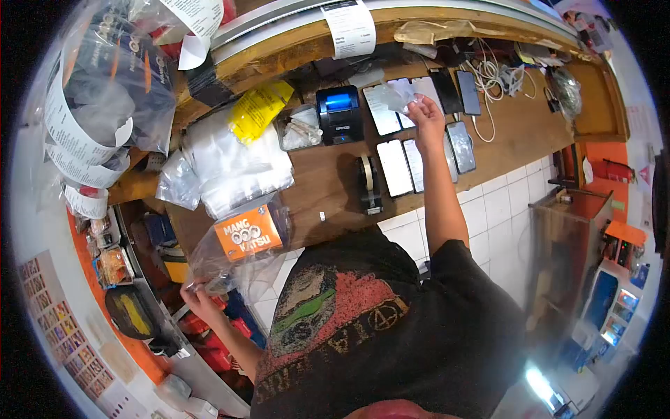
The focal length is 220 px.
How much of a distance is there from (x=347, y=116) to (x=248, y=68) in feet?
1.137

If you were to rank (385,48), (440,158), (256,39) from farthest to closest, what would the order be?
(385,48) → (440,158) → (256,39)

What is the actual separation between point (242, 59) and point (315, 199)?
482 mm

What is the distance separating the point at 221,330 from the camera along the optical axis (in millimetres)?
352

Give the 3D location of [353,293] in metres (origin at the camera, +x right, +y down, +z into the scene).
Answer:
(0.016, 0.115, 0.262)

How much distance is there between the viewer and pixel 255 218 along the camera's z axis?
1.696ft

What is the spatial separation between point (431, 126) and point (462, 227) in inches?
8.80

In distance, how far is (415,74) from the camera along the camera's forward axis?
22.07 inches

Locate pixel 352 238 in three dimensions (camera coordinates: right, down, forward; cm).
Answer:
(3.1, 8.8, 54.1)

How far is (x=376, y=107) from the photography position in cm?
58.2

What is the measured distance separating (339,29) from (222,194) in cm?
58.7

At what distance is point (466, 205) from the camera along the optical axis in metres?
1.481

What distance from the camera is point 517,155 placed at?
57.9cm

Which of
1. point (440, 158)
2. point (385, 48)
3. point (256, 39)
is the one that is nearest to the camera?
point (256, 39)

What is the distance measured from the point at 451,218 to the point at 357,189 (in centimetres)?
29.4

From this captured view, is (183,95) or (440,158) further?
(440,158)

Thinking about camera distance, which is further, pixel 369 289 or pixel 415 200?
pixel 415 200

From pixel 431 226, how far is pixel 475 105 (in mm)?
493

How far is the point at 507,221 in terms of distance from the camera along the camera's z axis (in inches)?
58.48

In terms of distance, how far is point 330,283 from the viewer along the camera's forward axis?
1.068 ft

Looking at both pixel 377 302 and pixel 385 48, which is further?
pixel 385 48

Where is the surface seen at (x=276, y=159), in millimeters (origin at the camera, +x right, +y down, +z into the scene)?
(-188, -133, 607)

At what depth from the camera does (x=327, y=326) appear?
0.230 m
